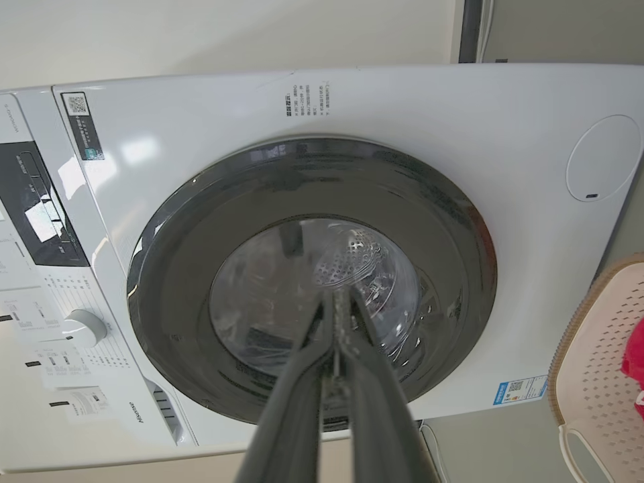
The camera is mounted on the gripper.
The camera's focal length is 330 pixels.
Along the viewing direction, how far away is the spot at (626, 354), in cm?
Roughly 38.6 cm.
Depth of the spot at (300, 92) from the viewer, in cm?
The depth is 33.6 cm.
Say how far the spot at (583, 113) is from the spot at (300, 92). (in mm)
~325 mm
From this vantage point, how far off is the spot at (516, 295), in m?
Looks like 0.480 m.
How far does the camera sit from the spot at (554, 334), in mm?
Estimated at 530 mm.
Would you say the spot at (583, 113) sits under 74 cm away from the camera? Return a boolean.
True
